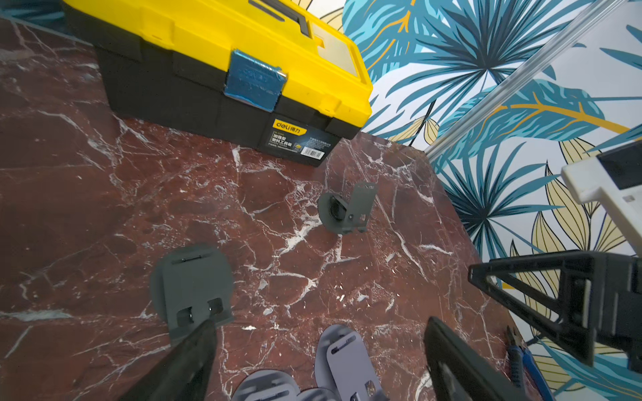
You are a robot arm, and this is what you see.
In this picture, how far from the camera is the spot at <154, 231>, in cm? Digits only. 26.7
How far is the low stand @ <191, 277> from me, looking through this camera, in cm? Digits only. 24.6
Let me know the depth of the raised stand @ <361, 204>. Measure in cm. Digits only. 38.2
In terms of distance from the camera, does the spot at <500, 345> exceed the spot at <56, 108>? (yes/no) yes
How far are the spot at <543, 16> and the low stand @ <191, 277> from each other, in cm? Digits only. 83.8
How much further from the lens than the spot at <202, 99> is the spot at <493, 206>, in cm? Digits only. 35.0
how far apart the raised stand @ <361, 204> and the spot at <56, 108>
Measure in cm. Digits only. 42.6
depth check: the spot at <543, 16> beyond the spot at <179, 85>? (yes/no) yes
